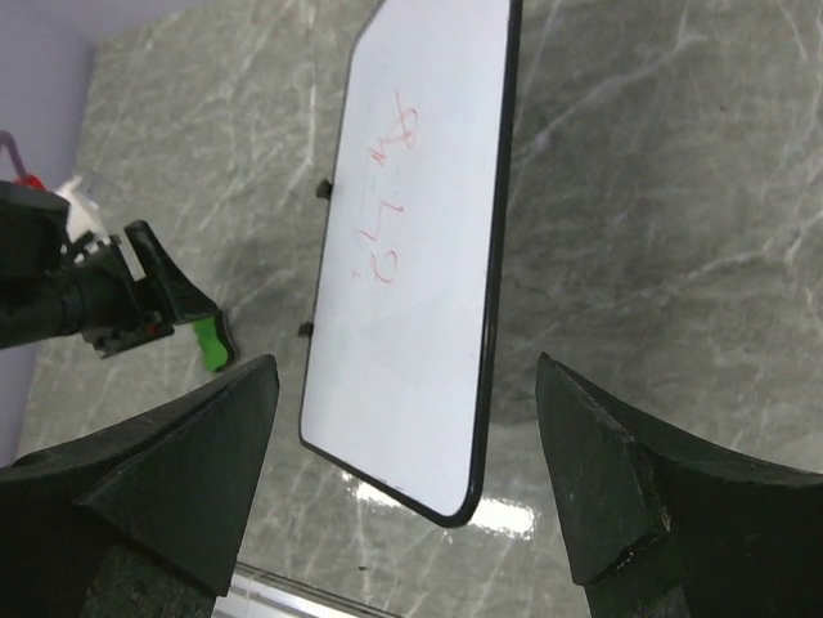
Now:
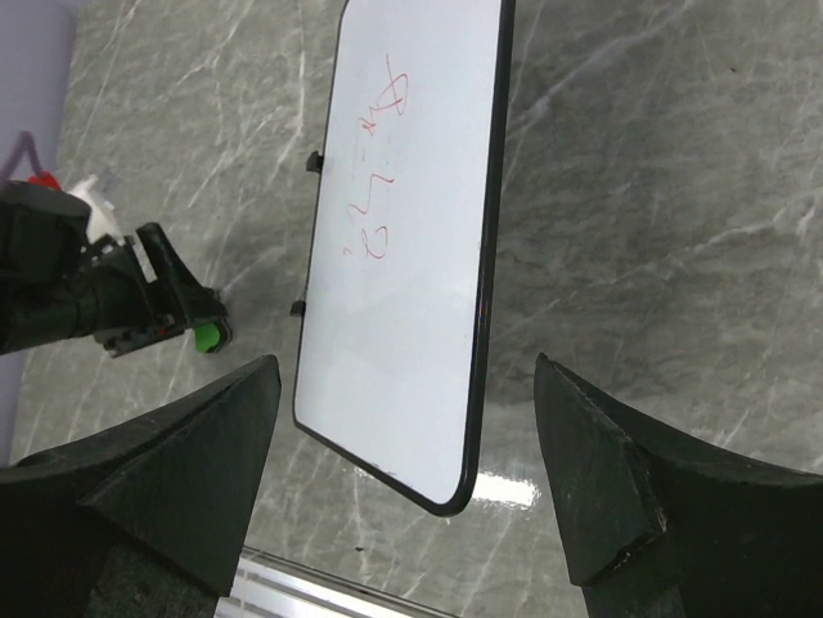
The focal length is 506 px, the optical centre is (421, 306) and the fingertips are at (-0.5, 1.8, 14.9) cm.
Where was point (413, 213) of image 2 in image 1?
[423, 240]
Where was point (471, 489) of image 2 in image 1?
[476, 501]
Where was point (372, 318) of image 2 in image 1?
[379, 339]
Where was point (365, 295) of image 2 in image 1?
[373, 317]
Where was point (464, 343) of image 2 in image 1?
[470, 361]
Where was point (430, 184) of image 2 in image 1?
[439, 214]
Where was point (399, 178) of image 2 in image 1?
[408, 206]
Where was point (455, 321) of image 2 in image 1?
[461, 343]
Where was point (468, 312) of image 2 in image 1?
[474, 332]
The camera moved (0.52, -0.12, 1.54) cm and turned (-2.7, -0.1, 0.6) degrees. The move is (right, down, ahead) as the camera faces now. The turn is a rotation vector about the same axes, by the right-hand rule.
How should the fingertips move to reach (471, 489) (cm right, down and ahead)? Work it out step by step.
Match in image 1: (476, 501)
Lens distortion: small
Without the rotation = (476, 501) rotated by (2.7, 0.1, -0.6) degrees = (478, 474)
Disparity in y = 474 − 489 = -15 px
Pixels from centre = 474 − 306 = 168 px
Depth = (focal length × move down − pixels from centre × move ahead) / disparity = (506 × (-0.12) − 168 × 1.54) / (-15) = (-60.72 − 258.72) / (-15) = -319.44 / (-15) = 21.3 cm
Right of the camera = (x − centre x) × depth / focal length = (471 − 421) × 21.3 / 506 = 2.1 cm
Down from the camera = (y − centre y) × depth / focal length = (489 − 306) × 21.3 / 506 = 7.7 cm
From the fingertips = (right, down, depth) − fingertips = (2.1, 7.7, 21.3) − (-0.5, 1.8, 14.9) = (2.6, 5.9, 6.4) cm
Is that point where the fingertips would close? no
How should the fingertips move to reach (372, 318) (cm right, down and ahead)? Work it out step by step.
Match in image 1: (379, 339)
Lens distortion: small
Without the rotation = (379, 339) rotated by (2.7, 0.1, -0.6) degrees = (380, 316)
Disparity in x = 380 − 372 = 8 px, too small to triangulate
Estimated depth ≈ 32.2 cm
Right of the camera = (x − centre x) × depth / focal length = (372 − 421) × 32.2 / 506 = -3.1 cm
Down from the camera = (y − centre y) × depth / focal length = (318 − 306) × 32.2 / 506 = 0.8 cm
From the fingertips = (right, down, depth) − fingertips = (-3.1, 0.8, 32.2) − (-0.5, 1.8, 14.9) = (-2.6, -1.0, 17.3) cm
Is that point where the fingertips would close? no
